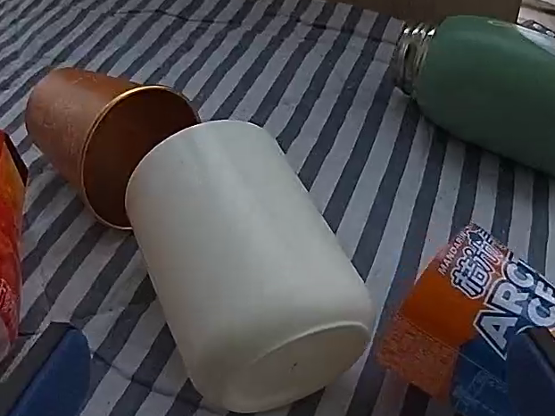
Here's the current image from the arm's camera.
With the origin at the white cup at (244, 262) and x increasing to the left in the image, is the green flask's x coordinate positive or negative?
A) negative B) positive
A
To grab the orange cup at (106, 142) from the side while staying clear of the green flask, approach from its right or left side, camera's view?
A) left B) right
A
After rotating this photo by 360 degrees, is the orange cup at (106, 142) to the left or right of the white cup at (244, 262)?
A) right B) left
B
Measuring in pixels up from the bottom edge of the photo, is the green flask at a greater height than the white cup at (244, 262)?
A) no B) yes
B
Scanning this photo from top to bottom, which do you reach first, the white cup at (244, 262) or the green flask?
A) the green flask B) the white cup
A
